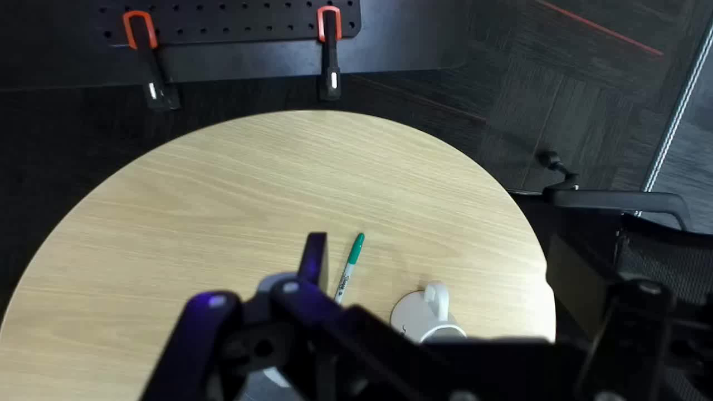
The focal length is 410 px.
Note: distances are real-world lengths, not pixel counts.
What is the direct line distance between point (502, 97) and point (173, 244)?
132.0 centimetres
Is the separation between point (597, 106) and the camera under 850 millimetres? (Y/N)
N
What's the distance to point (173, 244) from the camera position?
58.1 centimetres
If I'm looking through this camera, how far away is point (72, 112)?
119.4 centimetres
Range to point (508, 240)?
72.4 centimetres
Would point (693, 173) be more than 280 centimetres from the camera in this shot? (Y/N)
N
